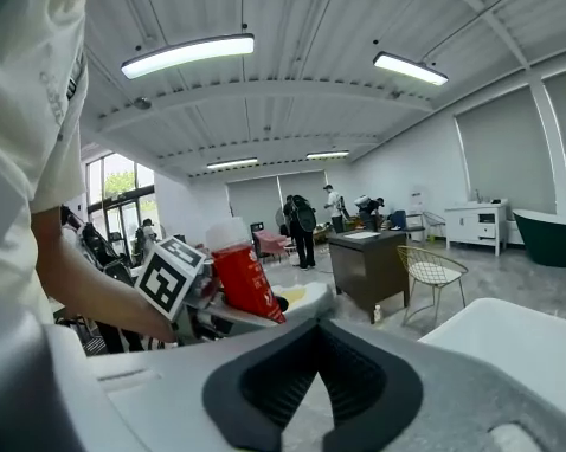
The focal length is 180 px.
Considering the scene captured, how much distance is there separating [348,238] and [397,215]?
2.080 m

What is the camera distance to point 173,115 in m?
2.279

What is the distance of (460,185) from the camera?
215.6 cm

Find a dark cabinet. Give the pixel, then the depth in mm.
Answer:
[367,262], 1250 mm

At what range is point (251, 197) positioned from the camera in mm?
5190

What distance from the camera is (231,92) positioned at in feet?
6.191

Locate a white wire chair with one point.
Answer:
[431,273]

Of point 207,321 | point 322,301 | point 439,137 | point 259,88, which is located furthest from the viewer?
point 439,137

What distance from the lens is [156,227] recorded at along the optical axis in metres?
5.055

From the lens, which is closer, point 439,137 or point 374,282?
point 374,282

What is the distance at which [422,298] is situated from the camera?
1.330m

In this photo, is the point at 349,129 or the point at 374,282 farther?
the point at 349,129

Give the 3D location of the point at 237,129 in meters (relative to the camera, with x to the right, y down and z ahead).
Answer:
(-0.866, -1.735, 3.106)

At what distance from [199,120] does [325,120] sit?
216.1cm

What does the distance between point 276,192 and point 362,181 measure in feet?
8.257

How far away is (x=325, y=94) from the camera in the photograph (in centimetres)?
200.2

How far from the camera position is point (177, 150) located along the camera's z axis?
339.9cm

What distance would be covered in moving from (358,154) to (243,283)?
209.86 inches

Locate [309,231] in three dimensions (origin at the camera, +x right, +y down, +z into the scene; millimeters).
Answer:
(451, 90, 3038)
